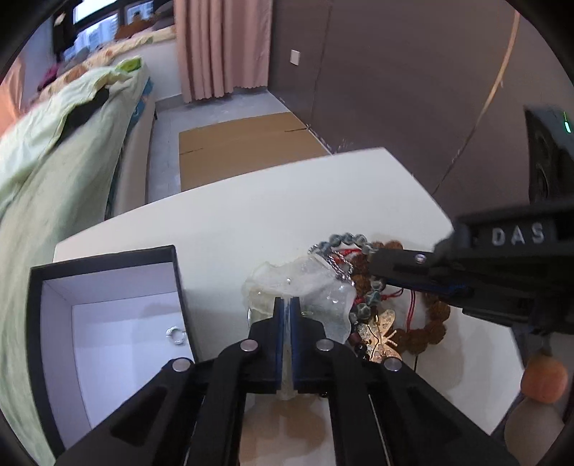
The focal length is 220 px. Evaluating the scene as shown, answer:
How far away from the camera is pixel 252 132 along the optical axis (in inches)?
41.03

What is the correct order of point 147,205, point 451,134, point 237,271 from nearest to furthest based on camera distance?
1. point 237,271
2. point 147,205
3. point 451,134

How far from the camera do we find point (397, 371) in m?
0.061

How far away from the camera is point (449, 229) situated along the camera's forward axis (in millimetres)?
200

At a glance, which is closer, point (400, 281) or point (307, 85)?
point (400, 281)

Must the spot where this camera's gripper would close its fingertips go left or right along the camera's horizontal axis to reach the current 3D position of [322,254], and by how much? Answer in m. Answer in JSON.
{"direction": "right", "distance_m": 0.027}

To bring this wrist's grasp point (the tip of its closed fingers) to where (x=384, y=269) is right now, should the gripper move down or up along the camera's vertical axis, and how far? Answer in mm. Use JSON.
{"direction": "up", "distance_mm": 21}

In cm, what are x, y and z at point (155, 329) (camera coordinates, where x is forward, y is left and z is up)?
(13.0, 9.5, -6.0)

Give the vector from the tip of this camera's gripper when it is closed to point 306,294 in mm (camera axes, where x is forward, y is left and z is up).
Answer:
(2, -12, 5)

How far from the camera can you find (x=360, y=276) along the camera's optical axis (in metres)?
0.151

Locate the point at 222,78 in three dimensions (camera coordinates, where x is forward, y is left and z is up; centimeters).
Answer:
(110.1, 42.7, 110.2)

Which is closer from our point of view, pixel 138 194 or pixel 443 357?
pixel 443 357

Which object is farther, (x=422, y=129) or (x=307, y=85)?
(x=307, y=85)

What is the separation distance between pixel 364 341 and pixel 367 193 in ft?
0.494

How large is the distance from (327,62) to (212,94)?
0.871 m

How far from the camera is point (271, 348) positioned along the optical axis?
8.0 cm

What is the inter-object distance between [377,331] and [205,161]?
0.988 metres

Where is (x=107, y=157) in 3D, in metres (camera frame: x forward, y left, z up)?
(0.349, 0.410, 0.201)

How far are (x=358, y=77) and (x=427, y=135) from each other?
37.1cm

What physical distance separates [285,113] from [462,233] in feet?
4.538

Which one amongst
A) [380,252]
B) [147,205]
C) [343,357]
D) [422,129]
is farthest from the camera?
[422,129]

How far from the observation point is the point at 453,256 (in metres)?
0.078

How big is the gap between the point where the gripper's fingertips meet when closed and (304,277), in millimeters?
22

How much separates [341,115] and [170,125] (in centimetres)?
102.1

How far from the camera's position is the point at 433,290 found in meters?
0.103

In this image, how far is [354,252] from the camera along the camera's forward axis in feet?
0.539

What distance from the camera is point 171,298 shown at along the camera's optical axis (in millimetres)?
143
